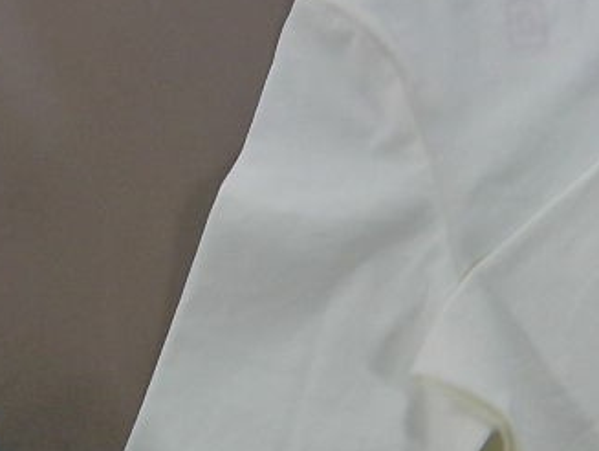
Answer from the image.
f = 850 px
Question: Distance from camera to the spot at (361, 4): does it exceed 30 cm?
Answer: yes

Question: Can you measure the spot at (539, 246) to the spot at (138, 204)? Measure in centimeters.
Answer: 18.6 cm

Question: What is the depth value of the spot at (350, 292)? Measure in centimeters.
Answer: 38.1 cm

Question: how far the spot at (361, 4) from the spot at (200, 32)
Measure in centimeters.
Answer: 8.3 cm

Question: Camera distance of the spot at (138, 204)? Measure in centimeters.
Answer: 40.5 cm

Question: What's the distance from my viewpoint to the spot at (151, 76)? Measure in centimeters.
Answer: 42.3 cm

